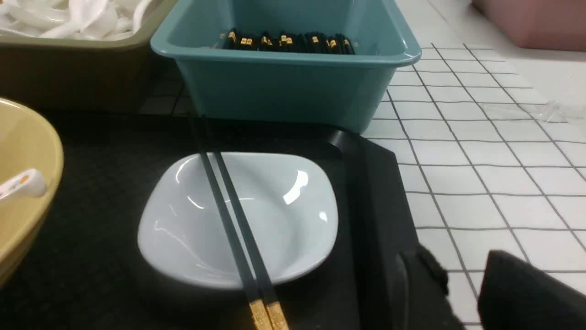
Prompt: Is pixel (81, 206) farther from the camera than pixel (305, 243), or is it the other way around?
Response: pixel (81, 206)

Prompt: Please compare pixel (262, 132) and pixel (231, 268) and say which is nearer to the camera.
Response: pixel (231, 268)

Prompt: So how far away from us is pixel (264, 256) in this picture? Give it in cm. Leave out the unit.
Response: 28.4

Prompt: Quick one: depth of pixel (272, 136)? Give it in cm. Leave out the unit.
Response: 40.1

